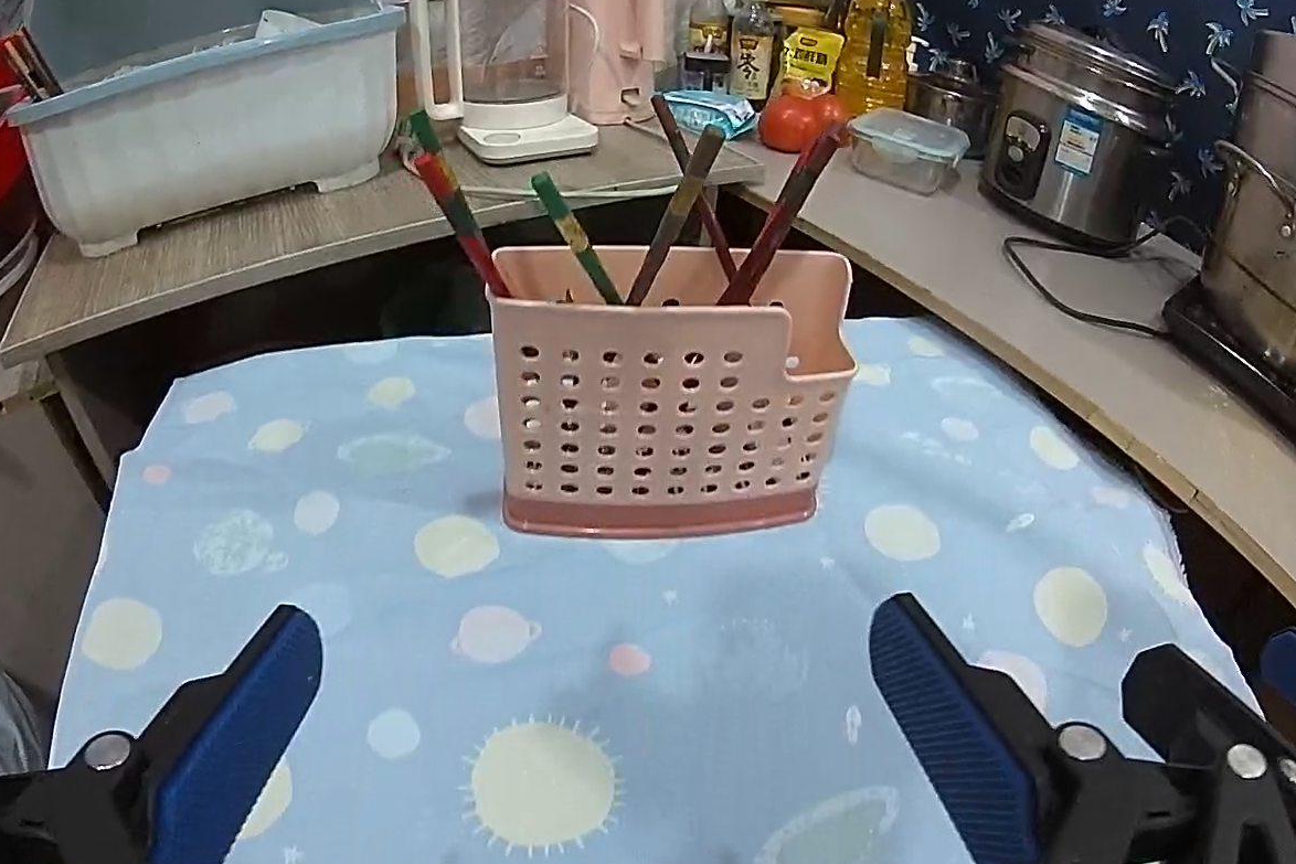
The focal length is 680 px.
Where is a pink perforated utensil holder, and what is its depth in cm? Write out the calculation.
Pixel: (677, 413)
Edges: (497, 392), (845, 392)
Size in the image = 845 − 497 = 348 px
Physical size ≈ 17.7 cm
Distance = focal length × physical size / size in the image = 680 × 17.7 / 348 = 34.6 cm
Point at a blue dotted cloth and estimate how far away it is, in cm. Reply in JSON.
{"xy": [597, 836], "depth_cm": 24.0}
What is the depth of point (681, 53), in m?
1.010
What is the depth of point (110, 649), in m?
0.282
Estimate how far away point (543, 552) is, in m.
0.366
